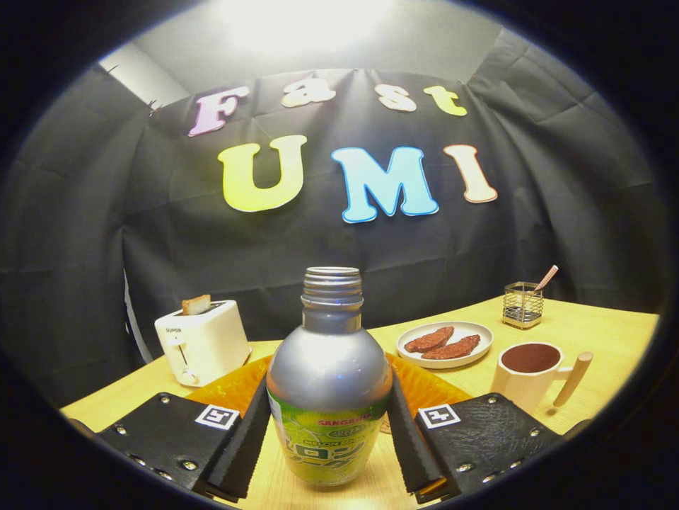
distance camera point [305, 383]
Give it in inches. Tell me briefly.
3.3 in, roughly.
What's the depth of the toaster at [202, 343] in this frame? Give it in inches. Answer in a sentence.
It's 12.1 in away.
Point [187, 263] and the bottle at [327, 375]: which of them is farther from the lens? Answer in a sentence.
That's point [187, 263].
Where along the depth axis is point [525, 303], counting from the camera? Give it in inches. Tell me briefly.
15.6 in.
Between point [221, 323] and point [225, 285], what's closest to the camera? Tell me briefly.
Going with point [221, 323].
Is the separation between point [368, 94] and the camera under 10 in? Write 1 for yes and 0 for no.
0
